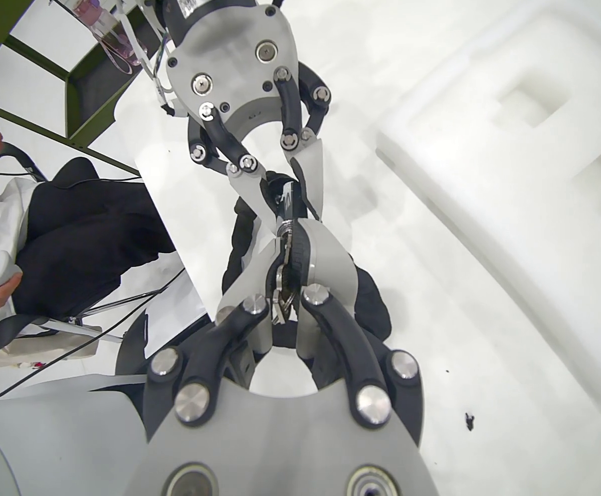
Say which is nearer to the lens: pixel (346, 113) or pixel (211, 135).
pixel (211, 135)
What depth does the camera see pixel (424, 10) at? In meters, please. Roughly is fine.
0.24
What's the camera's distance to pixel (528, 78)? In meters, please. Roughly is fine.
0.18
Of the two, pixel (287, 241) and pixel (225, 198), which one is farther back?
pixel (225, 198)
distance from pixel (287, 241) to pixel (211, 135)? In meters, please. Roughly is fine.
0.07
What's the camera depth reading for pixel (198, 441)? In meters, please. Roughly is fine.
0.05
